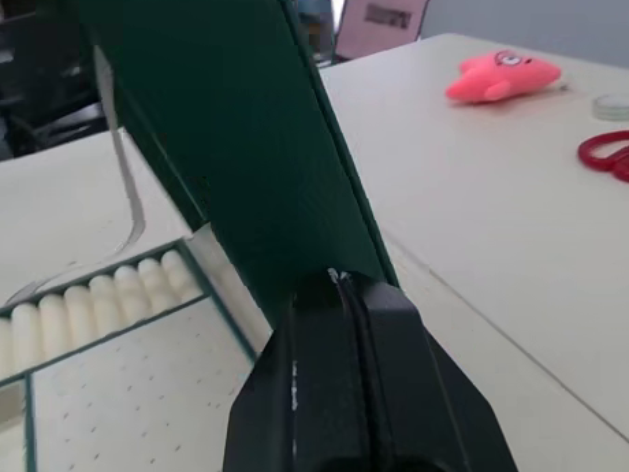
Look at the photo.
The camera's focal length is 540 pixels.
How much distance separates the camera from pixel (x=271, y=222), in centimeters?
The camera is 10 centimeters from pixel (x=271, y=222).
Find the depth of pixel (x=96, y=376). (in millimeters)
Approximately 241 millimeters.
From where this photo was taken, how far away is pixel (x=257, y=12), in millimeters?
About 81 millimeters from the camera.
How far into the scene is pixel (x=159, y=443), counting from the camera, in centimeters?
It's about 21 centimeters away.
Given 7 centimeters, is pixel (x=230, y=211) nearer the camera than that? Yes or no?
no
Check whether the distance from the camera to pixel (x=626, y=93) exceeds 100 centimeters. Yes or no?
no
